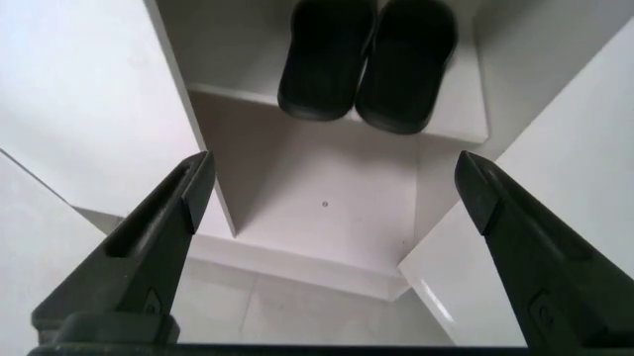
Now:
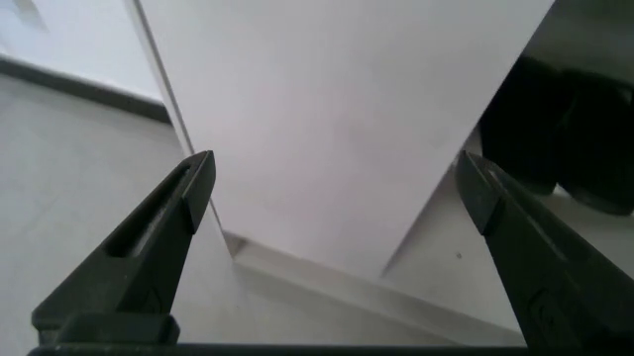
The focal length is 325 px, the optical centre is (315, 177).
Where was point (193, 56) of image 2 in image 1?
out of view
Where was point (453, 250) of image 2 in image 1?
[325, 201]
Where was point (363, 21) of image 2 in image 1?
out of view
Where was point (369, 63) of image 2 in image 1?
out of view
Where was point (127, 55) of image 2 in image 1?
out of view
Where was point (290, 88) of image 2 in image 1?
out of view
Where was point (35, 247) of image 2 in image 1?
out of view
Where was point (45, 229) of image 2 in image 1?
out of view
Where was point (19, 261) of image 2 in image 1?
out of view
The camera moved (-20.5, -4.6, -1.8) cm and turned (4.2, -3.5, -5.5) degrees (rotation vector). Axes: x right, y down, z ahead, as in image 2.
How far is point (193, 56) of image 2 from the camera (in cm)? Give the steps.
Same point in image 1: out of view, so can't triangulate
Depth by eye ≈ 26.7 cm
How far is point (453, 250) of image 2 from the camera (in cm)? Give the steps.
Same point in image 1: (325, 201)
Lens distortion: small
With the camera's turn undone = (325, 201) rotated by (-4.2, 3.5, 5.5) degrees = (342, 227)
Disparity in x = 342 − 453 = -111 px
Pixels from centre = 342 − 315 = 27 px
Depth = (focal length × move right − pixels from centre × move ahead) ÷ disparity = (325 × (-20.5) − 27 × (-1.8)) ÷ (-111) = (-6662.5 − (-48.6)) ÷ (-111) = -6613.9 ÷ (-111) = 59.6 cm
